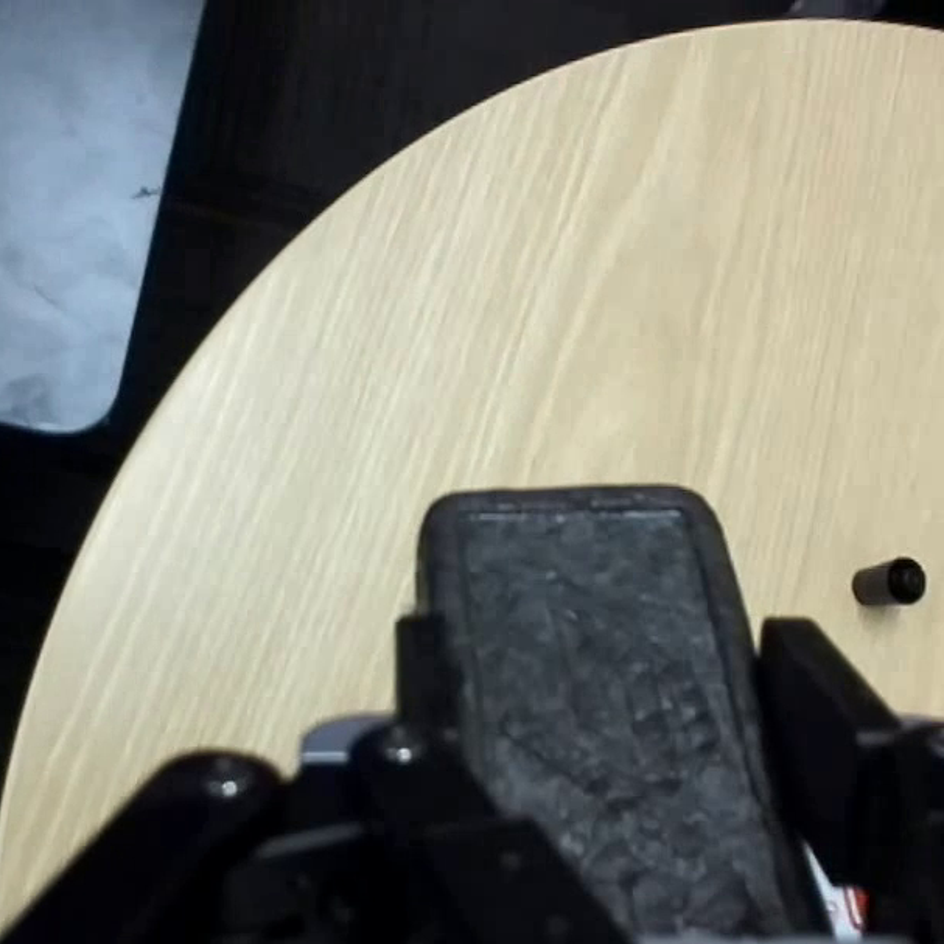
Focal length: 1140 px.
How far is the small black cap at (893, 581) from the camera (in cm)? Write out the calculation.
Real size ≈ 2.7 cm
Endpoints: (851, 584), (925, 580)
Size in pixels = sqrt((925 - 851)^2 + (584 - 580)^2) = 74 px
Distance = focal length * real size / size in pixels = 1140 * 2.7 / 74 = 41.6 cm
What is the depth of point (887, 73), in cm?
49.7
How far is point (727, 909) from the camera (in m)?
0.140
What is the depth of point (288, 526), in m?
0.403
